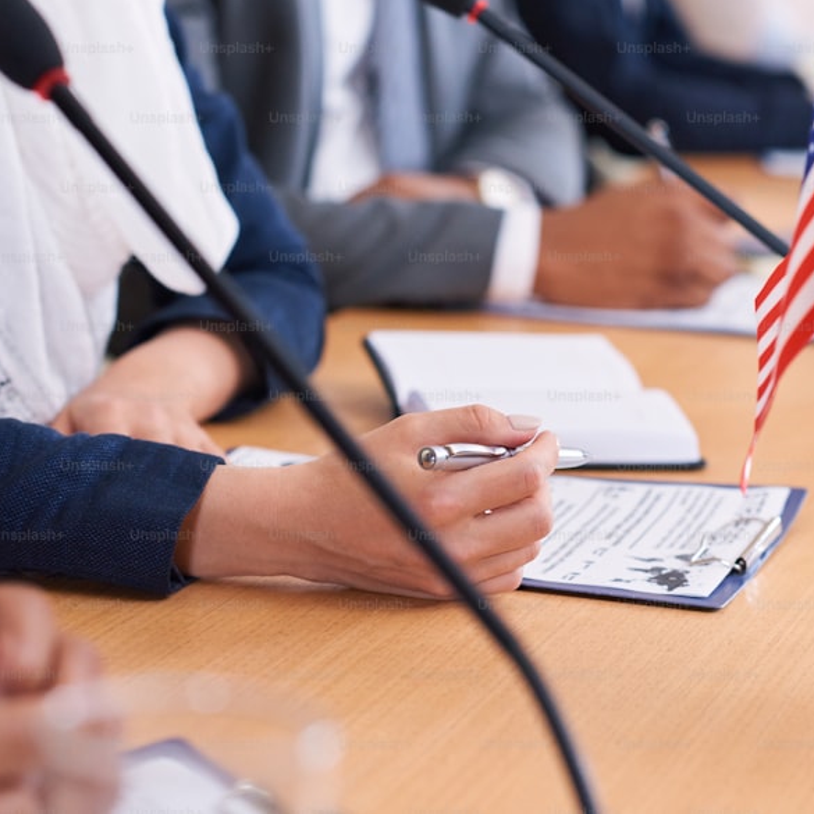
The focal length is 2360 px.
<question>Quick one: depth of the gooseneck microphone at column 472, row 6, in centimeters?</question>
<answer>117.6 centimeters</answer>
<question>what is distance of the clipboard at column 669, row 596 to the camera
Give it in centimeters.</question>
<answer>103.4 centimeters</answer>
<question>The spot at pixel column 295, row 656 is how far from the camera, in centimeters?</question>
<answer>97.4 centimeters</answer>
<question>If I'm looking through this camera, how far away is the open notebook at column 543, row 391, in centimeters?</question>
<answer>129.2 centimeters</answer>
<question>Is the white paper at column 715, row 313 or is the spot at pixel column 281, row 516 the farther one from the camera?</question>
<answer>The white paper at column 715, row 313</answer>
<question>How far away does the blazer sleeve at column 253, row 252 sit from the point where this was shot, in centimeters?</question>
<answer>140.9 centimeters</answer>
